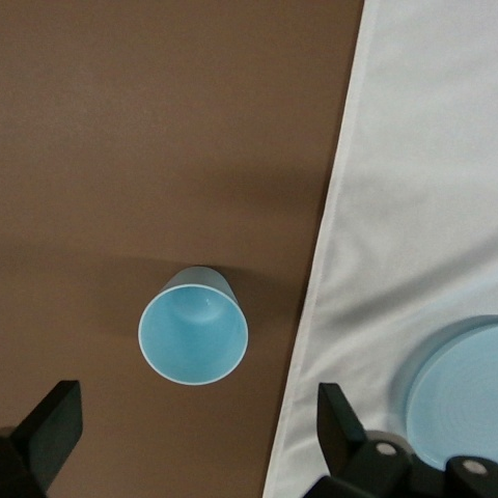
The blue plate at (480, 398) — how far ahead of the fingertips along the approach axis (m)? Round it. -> 0.21 m
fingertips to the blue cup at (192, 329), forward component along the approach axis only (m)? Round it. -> 0.20 m
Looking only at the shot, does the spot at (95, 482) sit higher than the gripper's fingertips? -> No
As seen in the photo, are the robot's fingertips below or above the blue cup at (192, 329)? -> Below
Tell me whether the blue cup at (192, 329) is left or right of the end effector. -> Left
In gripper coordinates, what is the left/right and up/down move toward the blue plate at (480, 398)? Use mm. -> Right: 259 mm and down: 98 mm
